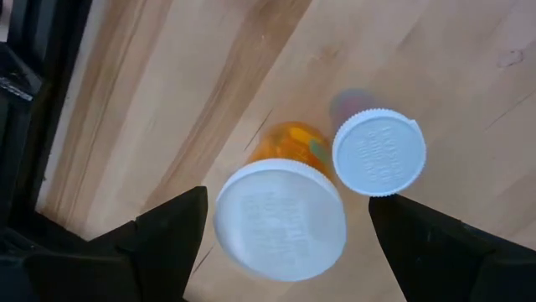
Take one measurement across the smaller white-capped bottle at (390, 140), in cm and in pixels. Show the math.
True span ~ 2.4 cm
Opposite edges: (333, 144), (424, 139)
Span in pixels = sqrt((424 - 333)**2 + (144 - 139)**2) = 91 px
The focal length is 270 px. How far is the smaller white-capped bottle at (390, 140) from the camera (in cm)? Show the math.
Distance = focal length * true span / span in pixels = 270 * 2.4 / 91 = 7.1 cm
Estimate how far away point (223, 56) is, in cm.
13.3
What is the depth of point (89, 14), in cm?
13.6
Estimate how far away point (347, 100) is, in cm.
13.1
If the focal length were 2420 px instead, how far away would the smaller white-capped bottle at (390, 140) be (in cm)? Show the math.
Distance = focal length * true span / span in pixels = 2420 * 2.4 / 91 = 63.8 cm
